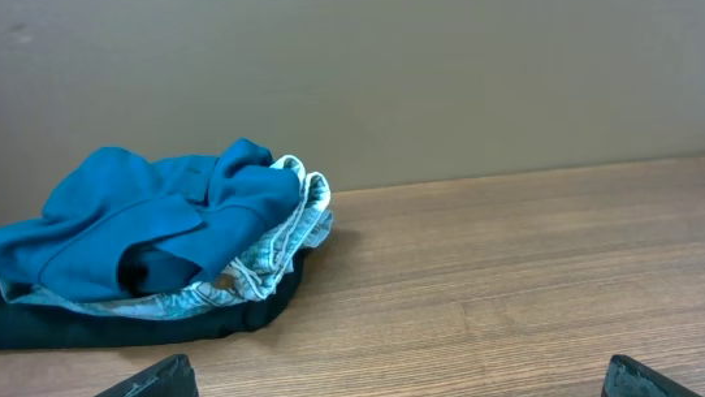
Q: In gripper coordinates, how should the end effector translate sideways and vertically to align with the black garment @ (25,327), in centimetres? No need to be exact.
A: left 33 cm, down 17 cm
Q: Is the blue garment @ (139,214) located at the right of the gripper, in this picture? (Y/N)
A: N
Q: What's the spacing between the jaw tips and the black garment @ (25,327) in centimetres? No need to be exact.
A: 42 cm
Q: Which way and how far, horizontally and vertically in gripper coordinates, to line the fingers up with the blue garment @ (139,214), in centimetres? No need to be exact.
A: left 22 cm, down 7 cm
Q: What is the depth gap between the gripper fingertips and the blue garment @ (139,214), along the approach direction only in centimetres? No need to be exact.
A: 24 cm
